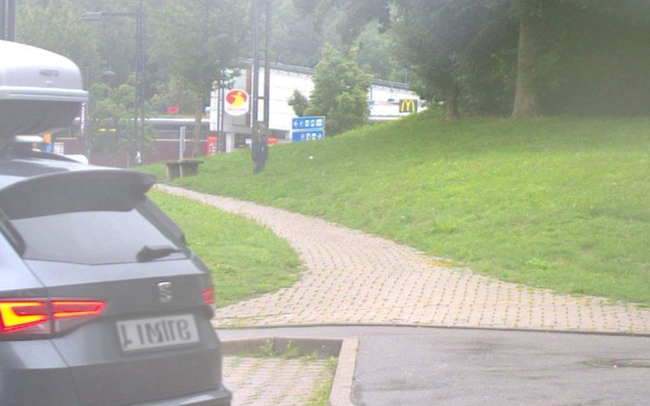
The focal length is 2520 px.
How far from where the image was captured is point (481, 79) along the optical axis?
50461mm

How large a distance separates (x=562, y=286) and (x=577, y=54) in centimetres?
2207

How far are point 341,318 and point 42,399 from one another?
42.2ft

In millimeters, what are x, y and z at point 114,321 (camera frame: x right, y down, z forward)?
(-754, 424, 9020)

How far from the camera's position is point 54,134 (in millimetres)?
9665

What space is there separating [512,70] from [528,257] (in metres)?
23.5

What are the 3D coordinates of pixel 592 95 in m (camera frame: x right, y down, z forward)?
(5.37, -2.14, 51.11)

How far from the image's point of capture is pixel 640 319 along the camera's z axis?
68.5 ft

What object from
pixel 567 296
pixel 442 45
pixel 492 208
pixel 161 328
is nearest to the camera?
pixel 161 328

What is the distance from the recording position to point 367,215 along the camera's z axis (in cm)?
3515

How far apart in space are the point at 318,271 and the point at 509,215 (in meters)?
5.62

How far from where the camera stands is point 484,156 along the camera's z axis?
3958cm

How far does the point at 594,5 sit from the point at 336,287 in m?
23.4

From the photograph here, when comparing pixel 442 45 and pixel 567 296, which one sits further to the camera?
pixel 442 45

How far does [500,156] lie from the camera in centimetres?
3914

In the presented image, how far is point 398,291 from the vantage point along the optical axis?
2384 cm

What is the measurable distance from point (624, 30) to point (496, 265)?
975 inches

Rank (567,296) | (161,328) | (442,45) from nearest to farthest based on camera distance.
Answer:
(161,328) → (567,296) → (442,45)

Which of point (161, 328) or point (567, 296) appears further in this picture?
point (567, 296)

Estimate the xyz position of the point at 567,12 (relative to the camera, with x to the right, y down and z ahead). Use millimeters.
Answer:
(4413, -3450, 46143)

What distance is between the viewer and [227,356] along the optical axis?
31.2 ft

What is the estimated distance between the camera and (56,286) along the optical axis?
9061 mm

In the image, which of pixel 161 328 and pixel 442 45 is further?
pixel 442 45
